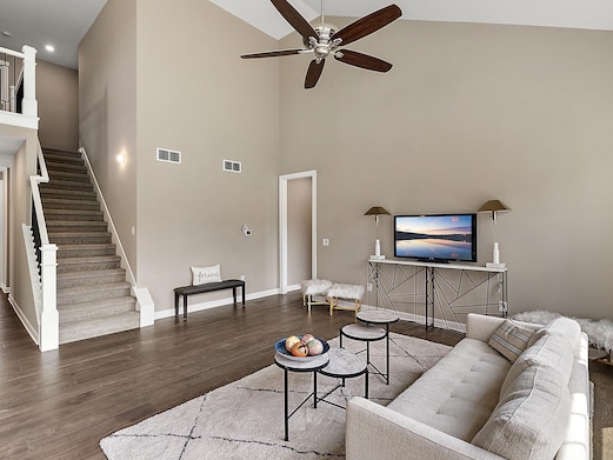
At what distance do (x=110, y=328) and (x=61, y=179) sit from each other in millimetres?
3624

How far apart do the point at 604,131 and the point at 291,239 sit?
555cm

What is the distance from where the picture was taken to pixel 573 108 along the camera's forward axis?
3884 millimetres

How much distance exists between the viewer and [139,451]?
2142 mm

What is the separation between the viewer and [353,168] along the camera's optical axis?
584 cm

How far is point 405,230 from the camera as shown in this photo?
5.18 m

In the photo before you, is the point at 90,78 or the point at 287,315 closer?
the point at 287,315

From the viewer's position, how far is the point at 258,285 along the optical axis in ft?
22.2

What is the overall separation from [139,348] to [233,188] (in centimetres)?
326

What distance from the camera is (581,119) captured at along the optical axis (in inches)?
151

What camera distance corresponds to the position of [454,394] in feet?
6.95

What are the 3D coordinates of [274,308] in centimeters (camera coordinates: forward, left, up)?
(584, 55, -134)

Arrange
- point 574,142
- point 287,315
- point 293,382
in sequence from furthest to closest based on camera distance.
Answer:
point 287,315 → point 574,142 → point 293,382

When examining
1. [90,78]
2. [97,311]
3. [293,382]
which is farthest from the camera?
[90,78]

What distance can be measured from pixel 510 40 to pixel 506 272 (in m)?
2.85

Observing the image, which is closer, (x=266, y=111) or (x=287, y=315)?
(x=287, y=315)

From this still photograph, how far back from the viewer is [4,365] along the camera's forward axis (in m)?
3.42

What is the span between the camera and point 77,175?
6.58 metres

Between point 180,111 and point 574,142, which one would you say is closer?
point 574,142

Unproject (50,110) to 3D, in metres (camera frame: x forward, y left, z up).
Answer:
(8.04, 6.13, 2.87)

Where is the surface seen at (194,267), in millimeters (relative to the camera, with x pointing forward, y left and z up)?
(5696, 1872, -629)

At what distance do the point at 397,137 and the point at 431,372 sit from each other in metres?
3.79

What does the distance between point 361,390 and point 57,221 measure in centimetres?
547
